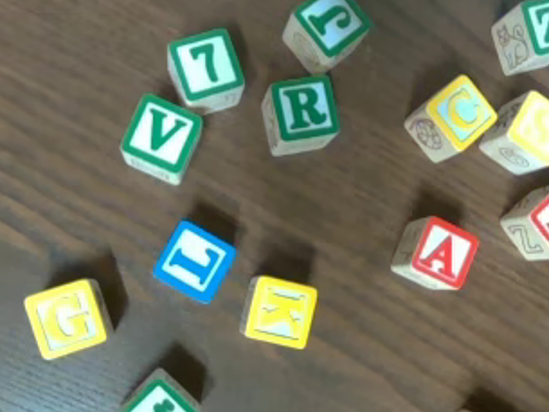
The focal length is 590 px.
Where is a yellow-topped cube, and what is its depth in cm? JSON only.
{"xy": [522, 143], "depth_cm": 30.1}
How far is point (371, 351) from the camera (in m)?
0.318
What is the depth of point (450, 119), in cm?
29.5
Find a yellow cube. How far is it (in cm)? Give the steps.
Pixel: (65, 308)
Endpoints: (32, 330), (102, 307)
Apparent size = sqrt((102 - 32)**2 + (330 - 307)**2) = 74 px
Physical size ~ 3.3 cm
Distance from the camera = focal length * physical size / apparent size = 590 * 3.3 / 74 = 26.3 cm
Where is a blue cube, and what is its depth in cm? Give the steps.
Pixel: (198, 258)
Endpoints: (167, 247), (224, 278)
Apparent size = sqrt((224 - 167)**2 + (278 - 247)**2) = 65 px
Physical size ~ 3.0 cm
Distance from the camera = focal length * physical size / apparent size = 590 * 3.0 / 65 = 27.2 cm
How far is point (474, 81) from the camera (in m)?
0.330
